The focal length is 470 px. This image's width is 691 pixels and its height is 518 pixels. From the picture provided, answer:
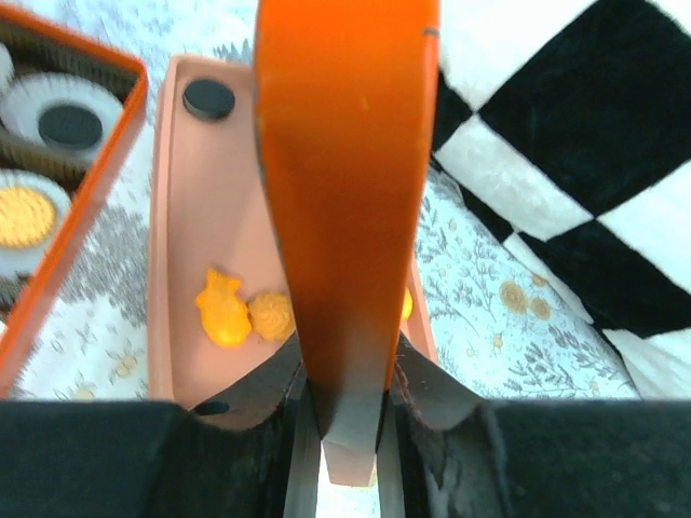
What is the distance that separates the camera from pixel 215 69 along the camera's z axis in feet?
1.49

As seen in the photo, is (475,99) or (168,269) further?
(475,99)

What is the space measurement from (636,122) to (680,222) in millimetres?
100

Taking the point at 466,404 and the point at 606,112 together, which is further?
the point at 606,112

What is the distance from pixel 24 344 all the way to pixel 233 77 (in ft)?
0.99

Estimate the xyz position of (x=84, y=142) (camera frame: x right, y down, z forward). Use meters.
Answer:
(-0.210, -0.094, 0.378)

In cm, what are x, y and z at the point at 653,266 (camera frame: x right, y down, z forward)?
(29.4, 0.7, 43.7)

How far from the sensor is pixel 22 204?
33.8 cm

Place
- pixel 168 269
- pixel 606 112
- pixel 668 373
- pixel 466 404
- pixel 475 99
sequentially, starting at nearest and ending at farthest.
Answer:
pixel 466 404, pixel 168 269, pixel 606 112, pixel 475 99, pixel 668 373

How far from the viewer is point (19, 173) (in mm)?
350

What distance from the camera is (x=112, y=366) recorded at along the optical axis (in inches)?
13.09

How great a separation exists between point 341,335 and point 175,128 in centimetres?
39.2

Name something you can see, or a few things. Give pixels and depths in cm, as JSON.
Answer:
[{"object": "lid", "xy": [348, 162], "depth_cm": 5.3}, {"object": "fish-shaped cookie", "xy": [222, 308], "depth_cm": 34.9}]

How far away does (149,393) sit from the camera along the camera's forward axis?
0.33 metres

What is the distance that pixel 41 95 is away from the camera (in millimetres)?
392

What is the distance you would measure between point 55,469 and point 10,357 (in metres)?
0.31

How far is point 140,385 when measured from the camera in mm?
334

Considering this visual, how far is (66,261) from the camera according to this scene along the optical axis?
0.33 meters
